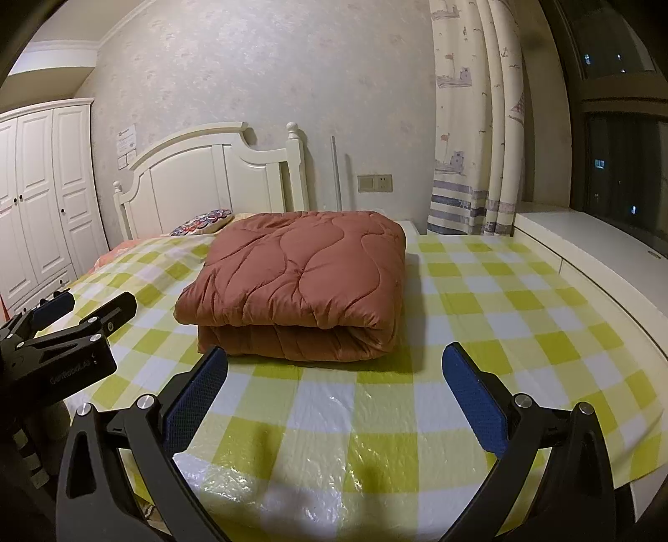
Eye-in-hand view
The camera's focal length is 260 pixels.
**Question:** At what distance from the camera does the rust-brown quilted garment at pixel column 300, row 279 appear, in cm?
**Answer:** approx. 25.1 centimeters

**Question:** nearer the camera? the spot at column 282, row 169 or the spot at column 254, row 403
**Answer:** the spot at column 254, row 403

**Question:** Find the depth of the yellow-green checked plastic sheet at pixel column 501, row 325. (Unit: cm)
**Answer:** approx. 28.2 centimeters

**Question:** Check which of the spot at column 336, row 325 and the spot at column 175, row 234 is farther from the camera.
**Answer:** the spot at column 175, row 234

